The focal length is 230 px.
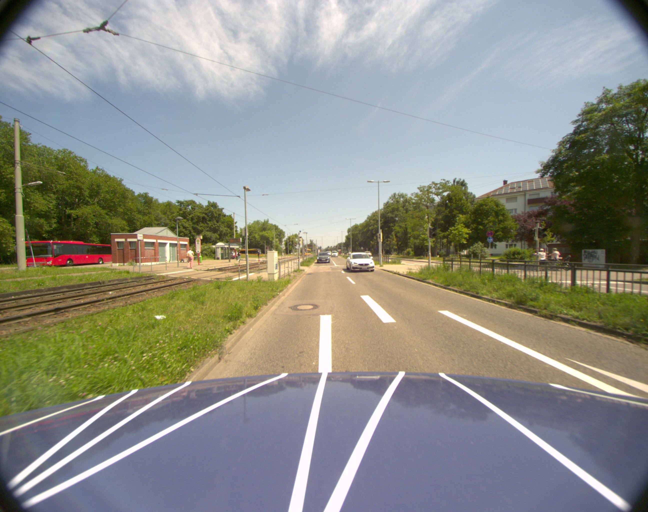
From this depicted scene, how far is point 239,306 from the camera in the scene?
590 cm

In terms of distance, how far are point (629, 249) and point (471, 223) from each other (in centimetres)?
2310

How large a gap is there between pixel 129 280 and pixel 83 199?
57.2 m

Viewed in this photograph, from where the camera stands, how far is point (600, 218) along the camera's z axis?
1780 centimetres

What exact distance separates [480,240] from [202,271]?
3723 cm

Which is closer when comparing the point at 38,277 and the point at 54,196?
the point at 38,277

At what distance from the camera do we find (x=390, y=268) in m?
16.5

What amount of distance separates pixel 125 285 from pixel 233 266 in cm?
1350

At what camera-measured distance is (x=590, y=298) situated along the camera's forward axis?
4883mm

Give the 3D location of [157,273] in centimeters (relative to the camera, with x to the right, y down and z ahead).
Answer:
(-1176, 104, 1598)

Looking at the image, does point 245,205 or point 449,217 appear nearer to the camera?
point 245,205

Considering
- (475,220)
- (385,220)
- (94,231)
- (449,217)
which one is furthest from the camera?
(385,220)

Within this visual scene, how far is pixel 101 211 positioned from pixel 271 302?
199 ft

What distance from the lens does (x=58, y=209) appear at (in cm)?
4017

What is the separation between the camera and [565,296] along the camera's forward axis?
5.72 m

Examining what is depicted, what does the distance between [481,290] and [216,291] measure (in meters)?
8.24

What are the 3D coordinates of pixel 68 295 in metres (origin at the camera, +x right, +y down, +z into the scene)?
(-9.95, 1.42, 8.82)

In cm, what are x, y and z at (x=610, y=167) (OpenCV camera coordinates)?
(2365, -755, 1884)

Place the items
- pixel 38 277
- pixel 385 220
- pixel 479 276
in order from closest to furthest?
pixel 479 276
pixel 38 277
pixel 385 220

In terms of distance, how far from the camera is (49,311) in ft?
21.4

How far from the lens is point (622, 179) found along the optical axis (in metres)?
16.2

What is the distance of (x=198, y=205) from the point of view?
61141mm
